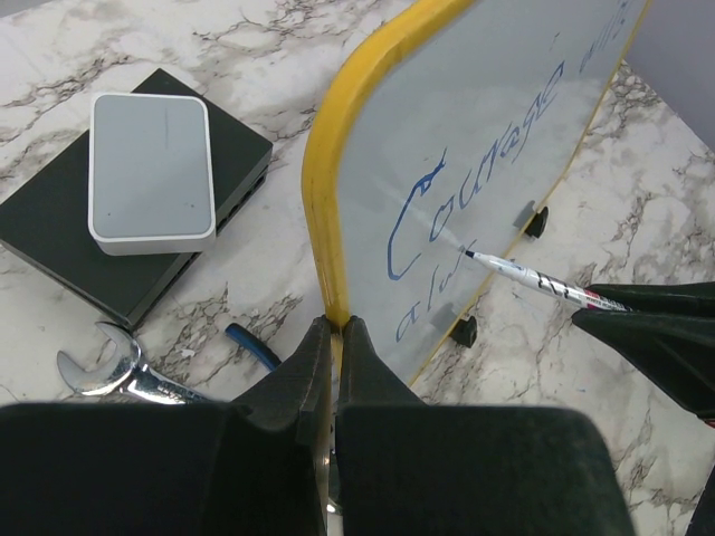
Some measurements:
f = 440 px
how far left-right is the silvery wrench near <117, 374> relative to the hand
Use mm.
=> left 154 millimetres
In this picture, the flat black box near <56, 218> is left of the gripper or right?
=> left
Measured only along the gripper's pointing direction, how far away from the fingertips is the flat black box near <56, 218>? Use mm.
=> 114 millimetres
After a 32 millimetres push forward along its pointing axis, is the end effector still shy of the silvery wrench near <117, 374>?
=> yes
